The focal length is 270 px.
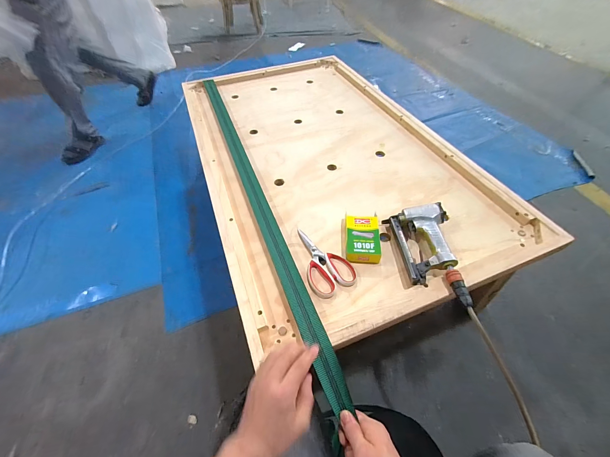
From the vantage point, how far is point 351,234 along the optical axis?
617 mm

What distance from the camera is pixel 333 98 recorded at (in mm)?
1082

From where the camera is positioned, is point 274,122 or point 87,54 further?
point 87,54

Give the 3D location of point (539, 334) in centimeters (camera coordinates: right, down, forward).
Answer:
(76.5, 34.8, 88.8)

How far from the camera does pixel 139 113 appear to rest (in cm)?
179.1

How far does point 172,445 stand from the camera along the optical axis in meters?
0.694

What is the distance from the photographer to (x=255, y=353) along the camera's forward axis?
47.3 centimetres

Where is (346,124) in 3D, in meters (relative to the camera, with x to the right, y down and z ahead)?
(0.148, -0.373, 0.970)

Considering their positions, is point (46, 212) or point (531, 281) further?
point (46, 212)

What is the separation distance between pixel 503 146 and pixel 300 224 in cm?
141.7

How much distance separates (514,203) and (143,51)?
246.8 cm

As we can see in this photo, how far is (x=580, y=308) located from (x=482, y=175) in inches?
24.02

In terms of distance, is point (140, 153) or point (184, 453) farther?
point (140, 153)

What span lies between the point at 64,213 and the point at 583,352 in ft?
6.494

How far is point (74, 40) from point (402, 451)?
2.059 metres

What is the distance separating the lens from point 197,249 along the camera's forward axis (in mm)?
1063

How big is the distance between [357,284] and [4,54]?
1463 millimetres

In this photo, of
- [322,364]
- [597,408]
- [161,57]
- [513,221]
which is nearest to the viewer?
[322,364]

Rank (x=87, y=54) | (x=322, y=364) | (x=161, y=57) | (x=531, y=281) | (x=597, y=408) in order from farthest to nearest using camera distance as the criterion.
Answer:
1. (x=161, y=57)
2. (x=87, y=54)
3. (x=531, y=281)
4. (x=597, y=408)
5. (x=322, y=364)

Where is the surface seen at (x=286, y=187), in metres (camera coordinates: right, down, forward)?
(-0.053, -0.119, 0.779)

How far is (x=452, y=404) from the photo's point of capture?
28.56 inches

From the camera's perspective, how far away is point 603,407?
30.49 inches

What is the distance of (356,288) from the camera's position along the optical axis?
22.47 inches
